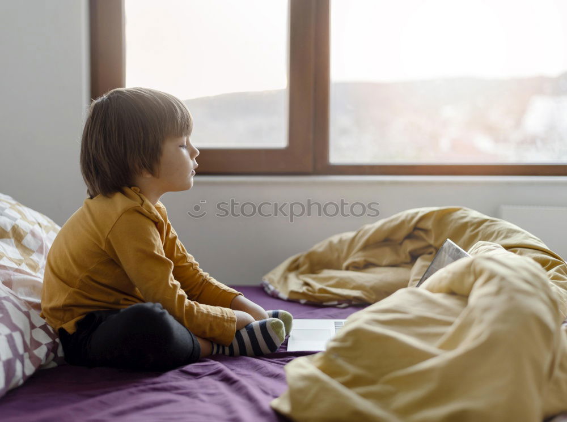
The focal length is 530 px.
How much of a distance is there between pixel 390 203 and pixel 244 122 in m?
0.64

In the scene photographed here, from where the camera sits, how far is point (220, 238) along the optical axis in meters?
1.97

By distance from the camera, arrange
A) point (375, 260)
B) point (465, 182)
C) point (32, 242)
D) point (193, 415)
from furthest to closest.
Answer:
point (465, 182) → point (375, 260) → point (32, 242) → point (193, 415)

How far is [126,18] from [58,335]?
133 cm

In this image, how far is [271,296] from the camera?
1585 mm

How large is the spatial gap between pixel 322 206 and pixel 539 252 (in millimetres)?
830

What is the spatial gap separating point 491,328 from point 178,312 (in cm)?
60

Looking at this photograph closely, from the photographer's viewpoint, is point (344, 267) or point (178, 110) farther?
point (344, 267)

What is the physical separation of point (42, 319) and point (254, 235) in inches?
39.0

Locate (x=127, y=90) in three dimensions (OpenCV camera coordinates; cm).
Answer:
(-34, -27, 116)

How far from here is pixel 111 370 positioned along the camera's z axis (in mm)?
963

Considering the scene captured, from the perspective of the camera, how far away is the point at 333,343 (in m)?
0.78

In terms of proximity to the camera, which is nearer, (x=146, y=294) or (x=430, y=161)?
(x=146, y=294)

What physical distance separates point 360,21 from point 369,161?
0.54 meters

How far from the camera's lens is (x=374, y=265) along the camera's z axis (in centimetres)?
163

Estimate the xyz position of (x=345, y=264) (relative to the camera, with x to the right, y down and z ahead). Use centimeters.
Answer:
(19, 17, 164)

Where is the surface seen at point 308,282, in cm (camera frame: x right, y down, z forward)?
(8, 21, 157)

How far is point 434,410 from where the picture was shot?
630 millimetres

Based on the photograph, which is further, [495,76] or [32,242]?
[495,76]

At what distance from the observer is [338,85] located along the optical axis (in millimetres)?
2045

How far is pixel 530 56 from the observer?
2041 millimetres

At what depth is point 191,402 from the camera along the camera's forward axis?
2.64ft

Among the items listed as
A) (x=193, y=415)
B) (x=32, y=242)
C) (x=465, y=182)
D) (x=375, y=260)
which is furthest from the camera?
(x=465, y=182)
